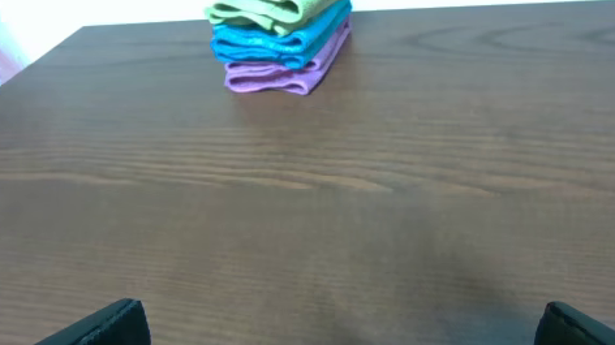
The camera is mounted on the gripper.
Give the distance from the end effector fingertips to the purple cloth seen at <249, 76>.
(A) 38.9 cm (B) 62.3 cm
A
